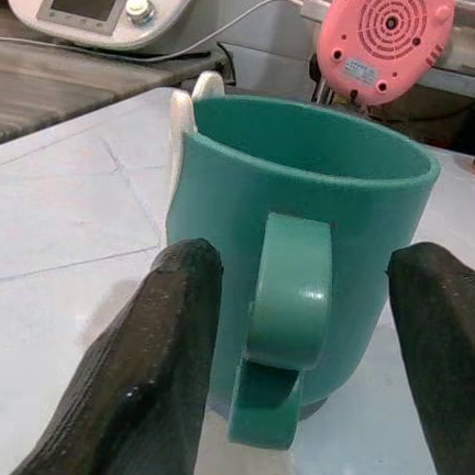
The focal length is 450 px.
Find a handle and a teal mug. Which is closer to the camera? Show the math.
Handle: at (288, 322), depth ~ 8.1 cm
Teal mug: at (306, 194), depth ~ 10.4 cm
Compare the depths: 8.1 < 10.4
Closer: handle
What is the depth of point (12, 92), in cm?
42.7
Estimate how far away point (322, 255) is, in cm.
9.1
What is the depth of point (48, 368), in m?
0.156
